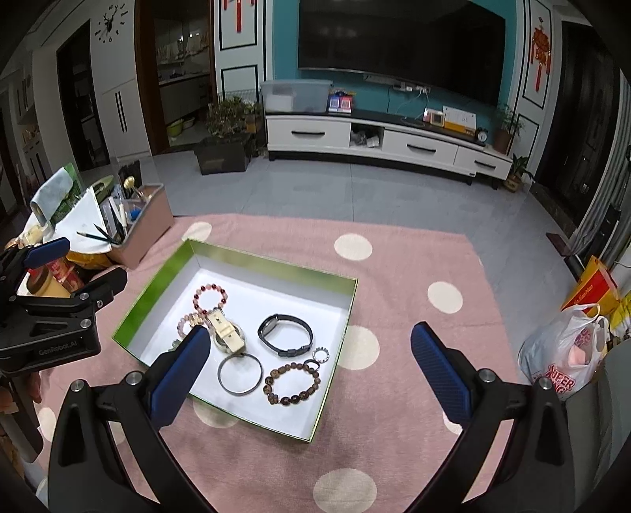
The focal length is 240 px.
Which is further into the scene, the spot at pixel (156, 85) or the spot at pixel (354, 355)? the spot at pixel (156, 85)
Quick one: depth of the spot at pixel (288, 429)? 9.2 inches
Is the spot at pixel (225, 279) in front of the spot at pixel (295, 184), as seen from the camera? Reply YES or NO. YES
